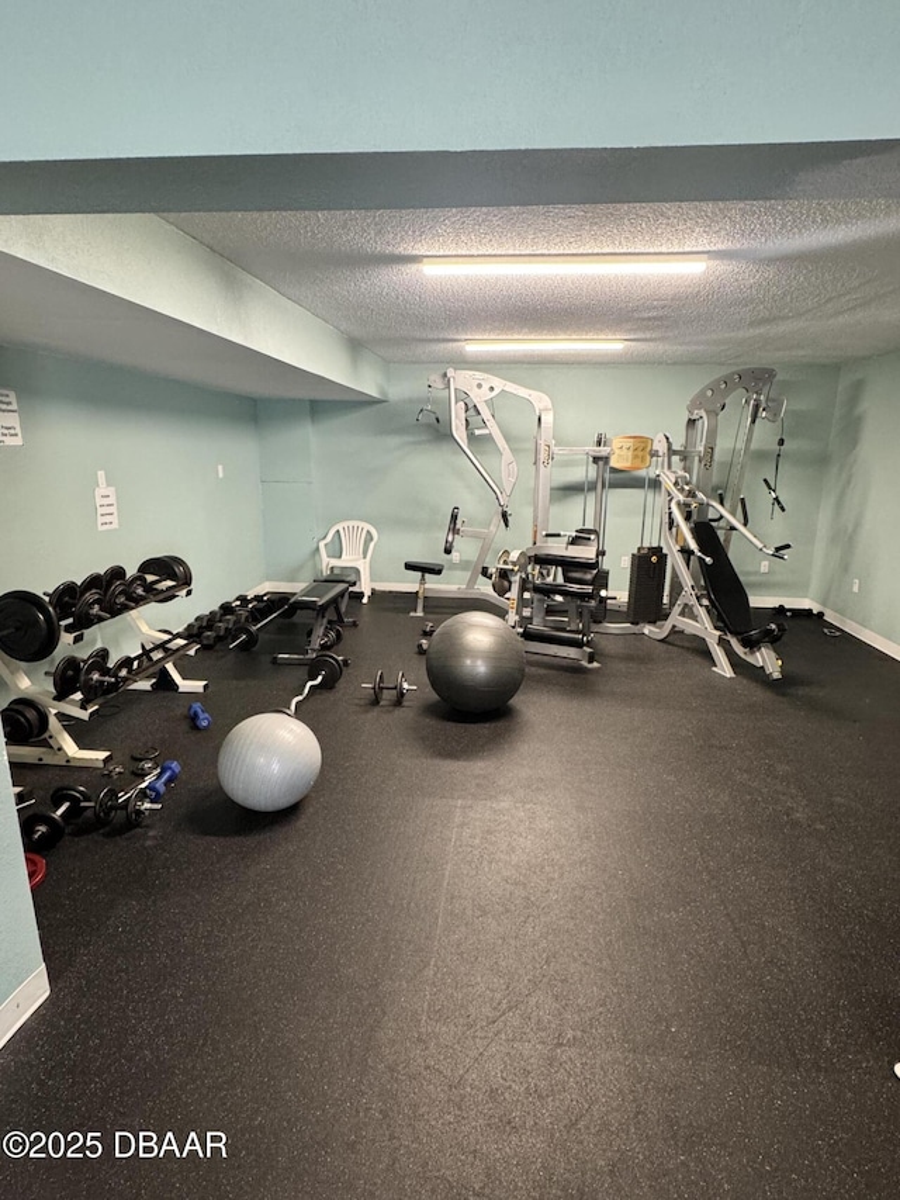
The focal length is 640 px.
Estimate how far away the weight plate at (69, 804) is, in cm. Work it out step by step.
Opposite edges: (50, 803), (93, 803)
True span ≈ 15.4 cm
Span in pixels = 93 − 50 = 43 px
Distance from the camera = focal length × true span / span in pixels = 640 × 15.4 / 43 = 229.2 cm
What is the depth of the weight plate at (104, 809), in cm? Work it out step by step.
Opposite edges: (110, 786), (102, 826)
True span ≈ 14.8 cm
Span in pixels = √((110 − 102)² + (826 − 786)²) = 41 px
Distance from the camera = focal length × true span / span in pixels = 640 × 14.8 / 41 = 231.0 cm
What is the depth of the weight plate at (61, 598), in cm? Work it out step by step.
Opposite edges: (63, 582), (63, 620)
True span ≈ 17.4 cm
Span in pixels = 620 − 582 = 38 px
Distance from the camera = focal length × true span / span in pixels = 640 × 17.4 / 38 = 293.1 cm
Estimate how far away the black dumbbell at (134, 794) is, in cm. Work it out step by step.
Opposite edges: (99, 826), (175, 761)
True span ≈ 36.6 cm
Span in pixels = √((175 − 99)² + (826 − 761)²) = 100 px
Distance from the camera = focal length × true span / span in pixels = 640 × 36.6 / 100 = 234.2 cm
